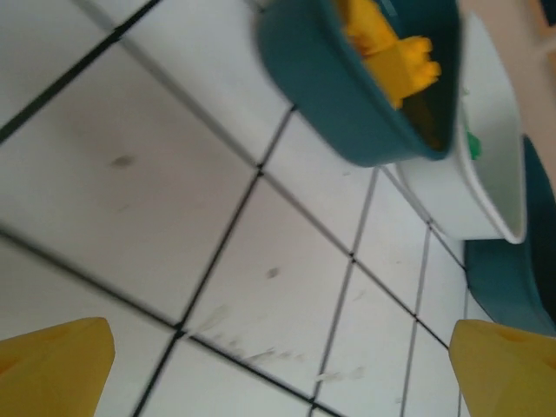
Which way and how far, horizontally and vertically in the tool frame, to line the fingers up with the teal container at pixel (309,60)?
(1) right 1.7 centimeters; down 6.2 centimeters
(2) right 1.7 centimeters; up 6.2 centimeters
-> 2
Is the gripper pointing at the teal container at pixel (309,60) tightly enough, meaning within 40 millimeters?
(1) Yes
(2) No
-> 2
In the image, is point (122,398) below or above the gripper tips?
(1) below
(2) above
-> 1
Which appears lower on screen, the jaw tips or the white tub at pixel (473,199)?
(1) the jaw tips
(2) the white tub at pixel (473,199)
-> 1
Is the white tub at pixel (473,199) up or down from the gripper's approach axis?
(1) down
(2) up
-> 1
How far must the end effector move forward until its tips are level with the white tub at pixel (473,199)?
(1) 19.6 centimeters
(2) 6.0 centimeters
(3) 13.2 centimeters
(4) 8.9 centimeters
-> 1
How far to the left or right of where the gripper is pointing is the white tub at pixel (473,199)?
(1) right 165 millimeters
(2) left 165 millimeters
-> 1
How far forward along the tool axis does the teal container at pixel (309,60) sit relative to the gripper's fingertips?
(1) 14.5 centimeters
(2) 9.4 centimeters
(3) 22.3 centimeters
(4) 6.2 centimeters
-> 1
